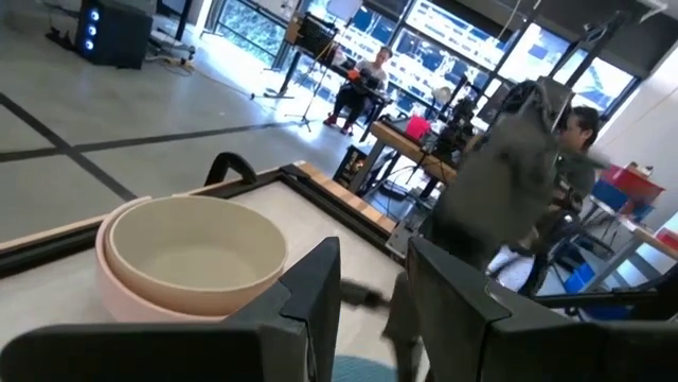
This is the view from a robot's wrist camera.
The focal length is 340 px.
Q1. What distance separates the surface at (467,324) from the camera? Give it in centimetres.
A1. 6.6cm or so.

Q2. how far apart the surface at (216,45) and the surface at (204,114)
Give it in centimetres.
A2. They're about 204.4cm apart.

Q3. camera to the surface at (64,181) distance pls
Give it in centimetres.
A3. Estimated at 162.0cm.

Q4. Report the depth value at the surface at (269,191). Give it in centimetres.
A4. Roughly 72.3cm from the viewpoint.

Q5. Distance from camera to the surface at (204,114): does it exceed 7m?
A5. no

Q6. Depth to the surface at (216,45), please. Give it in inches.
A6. Its depth is about 183.8in.

